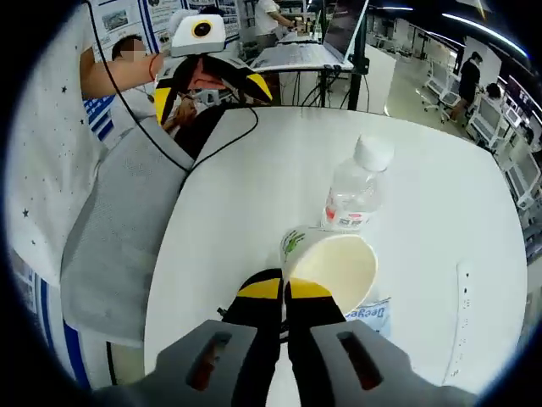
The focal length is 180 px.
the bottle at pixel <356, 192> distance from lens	15 centimetres.
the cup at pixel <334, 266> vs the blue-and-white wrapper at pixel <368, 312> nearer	The cup.
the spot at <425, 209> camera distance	27 centimetres.
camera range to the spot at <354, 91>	51 centimetres.
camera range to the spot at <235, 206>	31 centimetres.
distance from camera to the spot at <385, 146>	12 centimetres.
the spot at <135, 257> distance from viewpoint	24 centimetres.
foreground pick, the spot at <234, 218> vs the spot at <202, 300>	The spot at <202, 300>.
